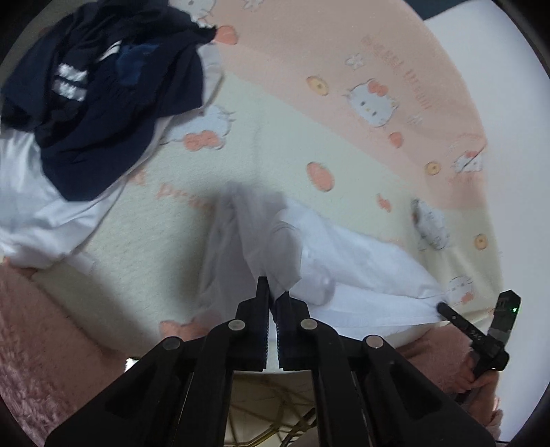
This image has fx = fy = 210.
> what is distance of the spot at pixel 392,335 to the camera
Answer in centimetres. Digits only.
28.1
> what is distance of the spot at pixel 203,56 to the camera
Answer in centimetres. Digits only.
19.0
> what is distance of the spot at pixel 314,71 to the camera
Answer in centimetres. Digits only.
43.3
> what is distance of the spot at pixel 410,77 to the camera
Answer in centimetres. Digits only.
40.3
